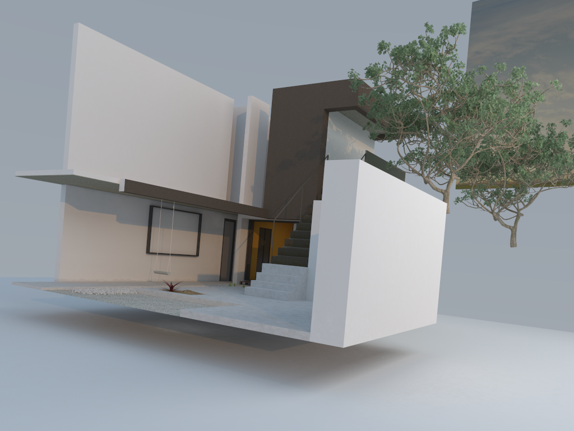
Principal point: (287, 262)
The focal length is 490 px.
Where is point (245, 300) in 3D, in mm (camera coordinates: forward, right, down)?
(9882, -823, 762)

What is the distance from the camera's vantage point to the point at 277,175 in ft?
46.7

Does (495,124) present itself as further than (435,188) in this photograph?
No

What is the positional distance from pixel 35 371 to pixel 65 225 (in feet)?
18.6

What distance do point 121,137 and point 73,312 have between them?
14.4ft

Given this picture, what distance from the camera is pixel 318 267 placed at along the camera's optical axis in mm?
6421

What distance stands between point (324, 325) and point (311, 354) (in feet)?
8.65

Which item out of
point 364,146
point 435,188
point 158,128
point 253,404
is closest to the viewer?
point 253,404

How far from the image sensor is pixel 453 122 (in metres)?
10.6

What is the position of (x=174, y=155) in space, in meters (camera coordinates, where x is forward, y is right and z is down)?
(13.77, -3.14, -2.98)

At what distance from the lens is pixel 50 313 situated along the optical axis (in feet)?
35.6

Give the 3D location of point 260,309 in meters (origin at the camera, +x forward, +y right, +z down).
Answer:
(8.57, -0.45, 0.82)

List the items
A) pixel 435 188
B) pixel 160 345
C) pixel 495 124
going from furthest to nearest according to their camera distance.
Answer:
pixel 435 188
pixel 495 124
pixel 160 345

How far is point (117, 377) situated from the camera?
20.7ft

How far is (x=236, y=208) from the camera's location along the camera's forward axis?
13.2 metres

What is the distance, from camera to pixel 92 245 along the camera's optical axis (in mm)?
11805

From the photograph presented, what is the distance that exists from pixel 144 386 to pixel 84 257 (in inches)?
259

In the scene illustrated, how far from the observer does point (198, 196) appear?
11896 mm

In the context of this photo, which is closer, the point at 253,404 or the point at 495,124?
the point at 253,404

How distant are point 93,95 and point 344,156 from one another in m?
7.04

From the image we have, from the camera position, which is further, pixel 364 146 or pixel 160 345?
pixel 364 146

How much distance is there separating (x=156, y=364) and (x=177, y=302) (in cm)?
252

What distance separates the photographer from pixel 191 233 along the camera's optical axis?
1457 centimetres
